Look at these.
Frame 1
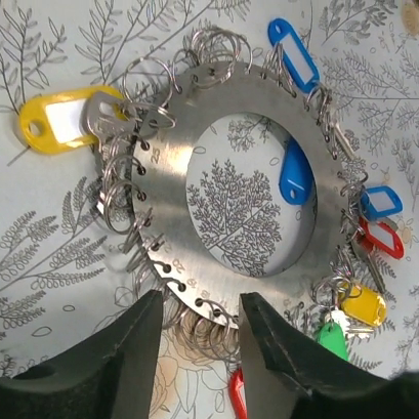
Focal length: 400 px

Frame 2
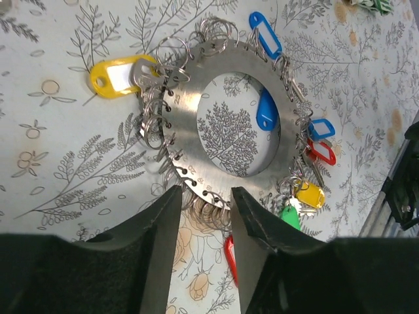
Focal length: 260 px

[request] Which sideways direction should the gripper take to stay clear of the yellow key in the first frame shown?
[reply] right
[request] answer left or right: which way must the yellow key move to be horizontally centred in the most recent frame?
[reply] right
